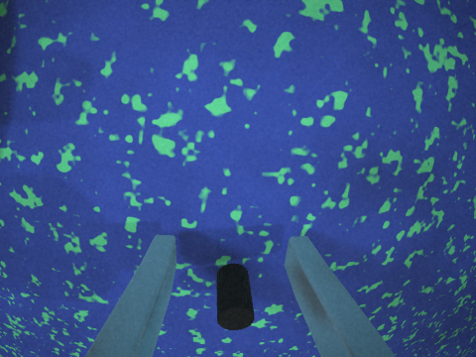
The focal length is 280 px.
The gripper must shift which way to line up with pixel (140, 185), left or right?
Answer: left
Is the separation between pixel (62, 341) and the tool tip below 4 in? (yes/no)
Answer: No
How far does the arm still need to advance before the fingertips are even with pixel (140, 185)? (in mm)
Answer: 12
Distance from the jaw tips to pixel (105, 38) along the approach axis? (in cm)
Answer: 1.0
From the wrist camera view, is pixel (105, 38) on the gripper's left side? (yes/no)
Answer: Yes
